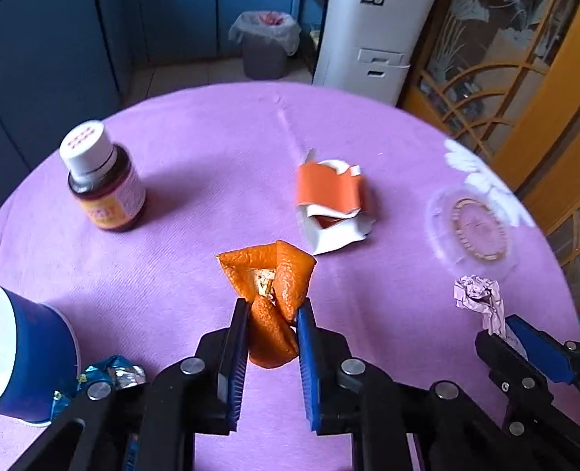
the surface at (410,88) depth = 1094 millimeters.
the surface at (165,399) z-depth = 60 millimeters.
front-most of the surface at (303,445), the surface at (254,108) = The surface at (303,445).
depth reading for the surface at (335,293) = 177 millimeters.
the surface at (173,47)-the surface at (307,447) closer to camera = The surface at (307,447).
